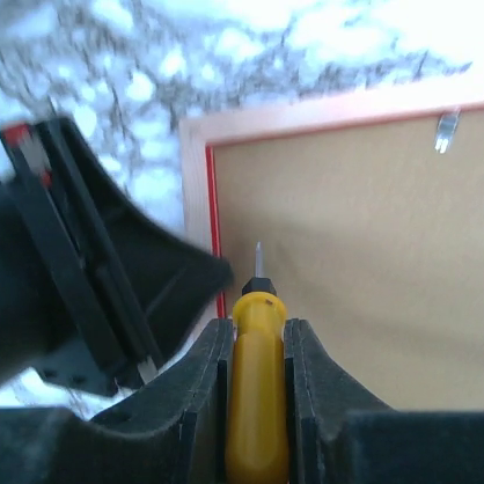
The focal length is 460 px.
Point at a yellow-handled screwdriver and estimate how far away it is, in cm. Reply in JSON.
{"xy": [257, 451], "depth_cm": 9.5}
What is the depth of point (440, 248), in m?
0.223
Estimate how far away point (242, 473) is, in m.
0.093
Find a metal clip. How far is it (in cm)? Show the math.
Location: (447, 123)
Edge pixels: (438, 152), (451, 114)
Size in pixels = √((451 − 438)² + (152 − 114)²) = 40 px
True size ≈ 2.0 cm
Depth = focal length × true size ÷ size in pixels = 460 × 2.0 ÷ 40 = 23.0 cm
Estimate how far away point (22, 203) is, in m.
0.131
